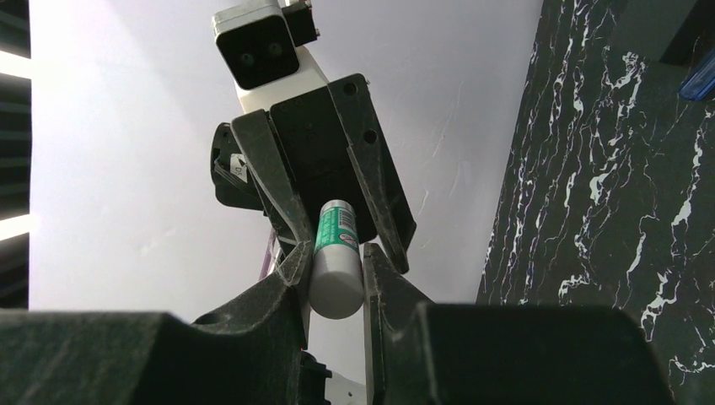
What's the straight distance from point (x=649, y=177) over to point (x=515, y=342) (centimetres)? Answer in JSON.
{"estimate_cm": 49.4}

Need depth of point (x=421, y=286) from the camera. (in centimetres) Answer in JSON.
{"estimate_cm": 82.9}

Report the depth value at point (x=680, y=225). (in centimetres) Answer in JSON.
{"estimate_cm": 36.7}

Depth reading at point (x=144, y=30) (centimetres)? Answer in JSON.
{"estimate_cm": 68.6}

